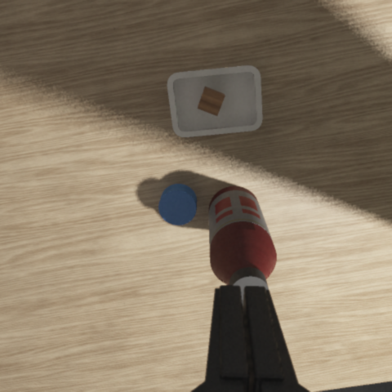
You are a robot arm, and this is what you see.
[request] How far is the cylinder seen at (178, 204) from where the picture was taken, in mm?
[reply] about 400 mm
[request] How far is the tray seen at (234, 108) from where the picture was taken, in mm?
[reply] about 380 mm
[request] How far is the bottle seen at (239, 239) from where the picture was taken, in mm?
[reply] about 303 mm
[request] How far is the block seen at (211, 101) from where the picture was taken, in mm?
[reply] about 357 mm
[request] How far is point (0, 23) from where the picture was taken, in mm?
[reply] about 360 mm
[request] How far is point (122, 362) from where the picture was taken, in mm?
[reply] about 514 mm
